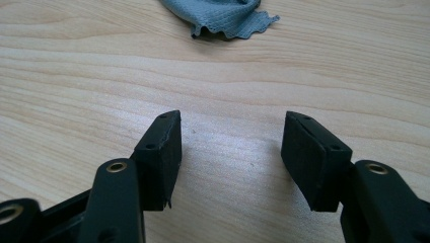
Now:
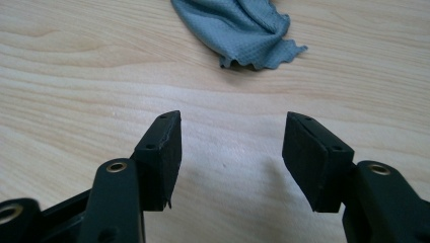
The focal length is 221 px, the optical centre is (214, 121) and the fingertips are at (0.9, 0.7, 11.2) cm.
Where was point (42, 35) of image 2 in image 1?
out of view
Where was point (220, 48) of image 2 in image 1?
[190, 15]
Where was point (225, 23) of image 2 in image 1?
out of view
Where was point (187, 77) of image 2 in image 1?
[157, 48]
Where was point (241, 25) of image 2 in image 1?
out of view
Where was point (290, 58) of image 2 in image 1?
[262, 28]
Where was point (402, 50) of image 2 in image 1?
[370, 21]
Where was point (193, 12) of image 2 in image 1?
out of view
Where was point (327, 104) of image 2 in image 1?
[298, 71]
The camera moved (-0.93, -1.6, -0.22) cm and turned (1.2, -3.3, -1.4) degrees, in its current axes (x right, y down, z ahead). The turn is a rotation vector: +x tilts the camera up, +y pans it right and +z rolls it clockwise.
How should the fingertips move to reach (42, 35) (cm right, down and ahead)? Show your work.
Match in image 1: out of view, so can't triangulate
Estimated depth ≈ 17.8 cm
Right of the camera ≈ -14.0 cm
Down from the camera ≈ -7.0 cm
From the fingertips = (right, down, depth) − fingertips = (-14.0, -7.0, 17.8) − (0.9, 0.7, 11.2) = (-14.9, -7.7, 6.6) cm
Between the fingers? no
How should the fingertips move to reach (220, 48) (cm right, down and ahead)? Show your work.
Match in image 1: (190, 15)
Lens distortion: small
Corrected for the turn = (190, 15) rotated by (-1.2, 3.3, 1.4) degrees = (205, 21)
Parallax in y = 21 − 48 = -27 px
Pixels from centre = 21 − 121 = -100 px
Depth = (focal length × move down − pixels from centre × move ahead) / parallax = (221 × (-1.6) − (-100) × (-0.22)) / (-27) = (-353.6 − 22) / (-27) = -375.6 / (-27) = 13.9 cm
Right of the camera = (x − centre x) × depth / focal length = (220 − 214) × 13.9 / 221 = 0.4 cm
Down from the camera = (y − centre y) × depth / focal length = (48 − 121) × 13.9 / 221 = -4.6 cm
From the fingertips = (right, down, depth) − fingertips = (0.4, -4.6, 13.9) − (0.9, 0.7, 11.2) = (-0.5, -5.3, 2.7) cm
Between the fingers? no
